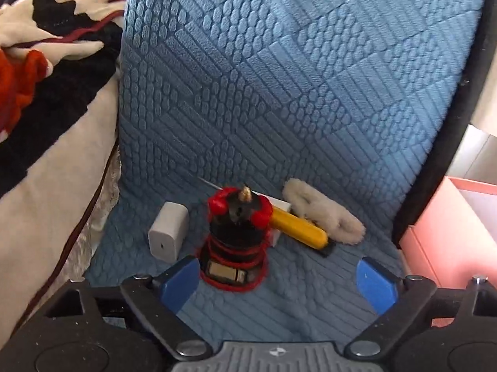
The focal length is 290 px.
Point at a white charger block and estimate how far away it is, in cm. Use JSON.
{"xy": [169, 228], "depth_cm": 26.4}
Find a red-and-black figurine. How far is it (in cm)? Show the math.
Pixel: (232, 255)
Endpoints: (208, 236), (267, 241)
Size in the image = √((267 − 208)² + (241 − 236)²) = 59 px
True size ≈ 5.6 cm
Depth = focal length × true size / size in the image = 290 × 5.6 / 59 = 27.5 cm
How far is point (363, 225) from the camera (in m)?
0.354
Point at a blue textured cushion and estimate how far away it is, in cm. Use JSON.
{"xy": [270, 65], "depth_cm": 26.5}
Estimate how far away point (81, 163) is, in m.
0.216
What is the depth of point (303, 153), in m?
0.340
